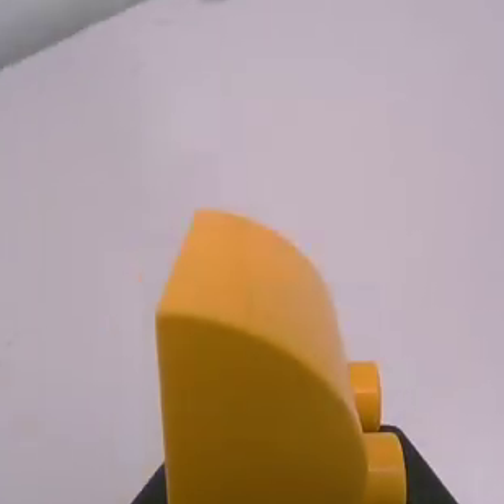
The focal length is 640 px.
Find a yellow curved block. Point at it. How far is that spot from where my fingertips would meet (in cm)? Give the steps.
Where the fingertips would meet: at (289, 467), depth ≈ 9.5 cm
Yellow curved block: at (263, 437), depth ≈ 6.8 cm
Ahead = object depth - fingertip depth = 6.8 - 9.5 = -2.7 cm
Right of the fingertips ≈ -0.3 cm
Down from the fingertips ≈ -1.3 cm
Total distance = √(ahead² + right² + down²) = √((-2.7)² + (-0.3)² + (-1.3)²) = 3.0 cm
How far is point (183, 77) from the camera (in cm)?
37.5
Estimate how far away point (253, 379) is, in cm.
6.6
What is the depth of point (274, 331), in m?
0.067
